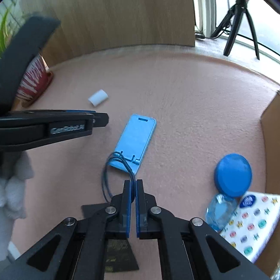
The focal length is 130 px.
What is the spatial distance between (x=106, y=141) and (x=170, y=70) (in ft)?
0.570

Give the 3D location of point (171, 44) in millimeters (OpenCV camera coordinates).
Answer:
(85, -250, 275)

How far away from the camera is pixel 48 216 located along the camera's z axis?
0.489 feet

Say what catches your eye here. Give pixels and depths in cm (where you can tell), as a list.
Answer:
- open cardboard box (279,138)
- patterned tissue pack (253,224)
- dark coiled cable (115,172)
- blue round lid (233,175): 11.8 cm
- light blue phone stand (136,143): 16.4 cm
- small clear bottle (220,212)

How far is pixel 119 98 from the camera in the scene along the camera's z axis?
0.214 meters

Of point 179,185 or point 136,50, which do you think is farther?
point 136,50

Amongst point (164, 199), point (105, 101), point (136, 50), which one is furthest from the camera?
point (136, 50)

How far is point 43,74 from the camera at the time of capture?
272mm

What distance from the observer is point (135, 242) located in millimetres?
118

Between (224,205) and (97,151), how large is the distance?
0.176m

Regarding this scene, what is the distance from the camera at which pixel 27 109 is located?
300 mm

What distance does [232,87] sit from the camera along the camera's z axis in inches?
7.12

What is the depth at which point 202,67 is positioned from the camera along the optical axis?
0.212 meters

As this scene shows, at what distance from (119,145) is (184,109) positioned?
0.104 m

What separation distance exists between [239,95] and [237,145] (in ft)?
0.318

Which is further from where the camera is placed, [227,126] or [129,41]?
[129,41]

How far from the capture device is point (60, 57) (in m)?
0.376

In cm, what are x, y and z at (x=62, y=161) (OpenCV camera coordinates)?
(-12.5, 3.3, 18.6)
